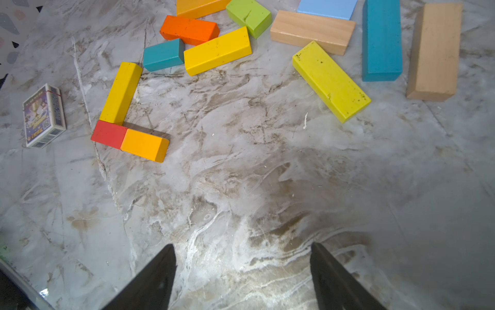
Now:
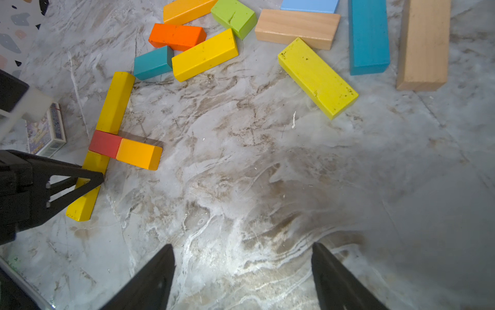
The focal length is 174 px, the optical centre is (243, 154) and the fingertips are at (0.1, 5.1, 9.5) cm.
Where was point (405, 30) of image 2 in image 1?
[417, 41]
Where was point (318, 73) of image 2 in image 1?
[332, 77]
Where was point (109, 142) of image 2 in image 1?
[113, 132]
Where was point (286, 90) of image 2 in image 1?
[299, 91]
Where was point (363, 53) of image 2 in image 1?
[377, 60]
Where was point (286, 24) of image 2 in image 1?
[301, 26]
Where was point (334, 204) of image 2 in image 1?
[343, 205]
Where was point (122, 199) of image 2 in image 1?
[125, 190]
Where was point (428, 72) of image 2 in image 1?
[438, 83]
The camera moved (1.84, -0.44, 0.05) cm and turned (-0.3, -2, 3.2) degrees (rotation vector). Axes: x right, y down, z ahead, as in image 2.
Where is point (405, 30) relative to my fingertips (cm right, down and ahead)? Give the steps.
Same point in image 1: (417, 41)
Lens distortion: small
Corrected for the turn = (417, 41) rotated by (0.3, 2, -3.2) degrees = (423, 25)
Disparity in x = 423 - 405 = 18 px
Pixels from centre = 423 - 243 = 180 px
Depth = (focal length · move right - pixels from centre · move ahead) / disparity = (174 · 1.84 - 180 · 0.05) / 18 = (320.16 - 9) / 18 = 311.16 / 18 = 17.3 cm
Right of the camera ≈ 16.1 cm
Down from the camera ≈ -11.5 cm
Offset = (right, down, depth) - fingertips = (16.1, -11.5, 17.3) - (0.1, 5.1, 9.5) = (16.0, -16.6, 7.8) cm
Between the fingers? no
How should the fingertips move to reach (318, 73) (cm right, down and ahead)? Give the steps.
Same point in image 1: (332, 77)
Lens distortion: small
Corrected for the turn = (332, 77) rotated by (0.3, 2, -3.2) degrees = (335, 69)
Disparity in x = 335 - 318 = 17 px
Pixels from centre = 335 - 243 = 92 px
Depth = (focal length · move right - pixels from centre · move ahead) / disparity = (174 · 1.84 - 92 · 0.05) / 17 = (320.16 - 4.6) / 17 = 315.56 / 17 = 18.6 cm
Right of the camera ≈ 8.0 cm
Down from the camera ≈ -8.0 cm
Offset = (right, down, depth) - fingertips = (8.0, -8.0, 18.6) - (0.1, 5.1, 9.5) = (7.9, -13.1, 9.1) cm
Between the fingers? no
